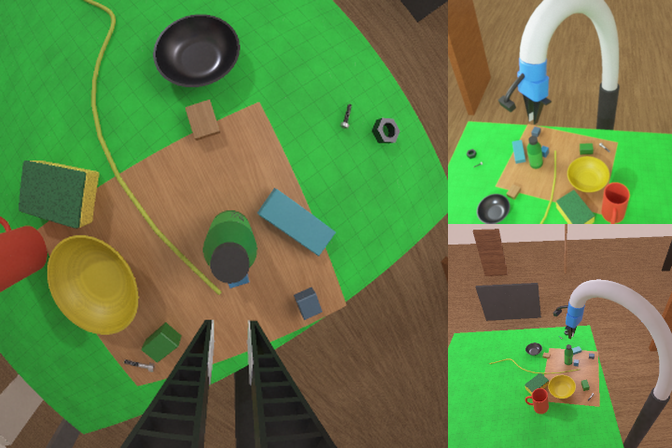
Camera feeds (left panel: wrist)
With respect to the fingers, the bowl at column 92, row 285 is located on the left.
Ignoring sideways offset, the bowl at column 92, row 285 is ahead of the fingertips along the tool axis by 0.192 m.
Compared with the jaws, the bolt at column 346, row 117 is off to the right.
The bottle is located 0.076 m from the end effector's fingertips.
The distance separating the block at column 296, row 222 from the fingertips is 0.204 m.
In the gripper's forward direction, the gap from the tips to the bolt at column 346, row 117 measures 0.217 m.
